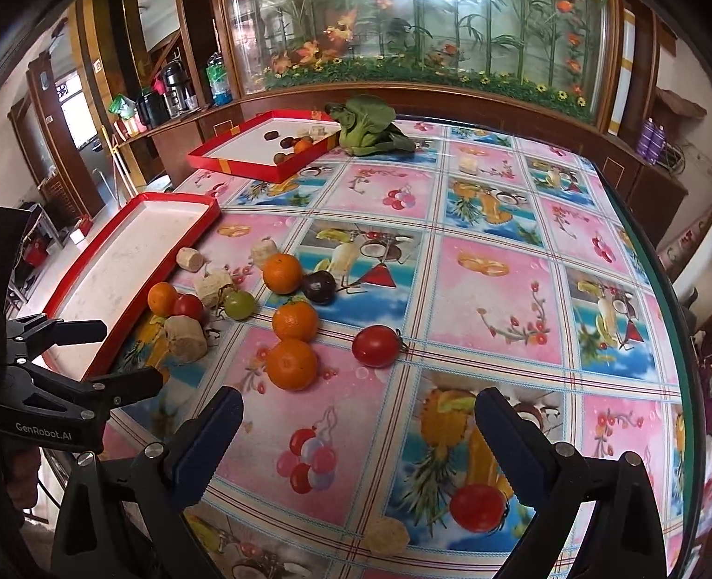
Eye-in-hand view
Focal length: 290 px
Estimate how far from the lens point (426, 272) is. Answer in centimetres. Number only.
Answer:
25.9
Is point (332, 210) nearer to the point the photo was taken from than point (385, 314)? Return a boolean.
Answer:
false
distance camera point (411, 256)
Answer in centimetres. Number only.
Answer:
27.3
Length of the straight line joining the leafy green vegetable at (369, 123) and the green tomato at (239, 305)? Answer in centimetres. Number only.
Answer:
33.5
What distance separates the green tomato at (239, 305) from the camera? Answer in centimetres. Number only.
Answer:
22.6
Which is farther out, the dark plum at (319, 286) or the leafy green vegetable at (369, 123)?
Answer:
leafy green vegetable
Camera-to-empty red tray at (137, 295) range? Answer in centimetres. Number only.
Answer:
23.1
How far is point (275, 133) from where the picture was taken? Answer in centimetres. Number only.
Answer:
49.7
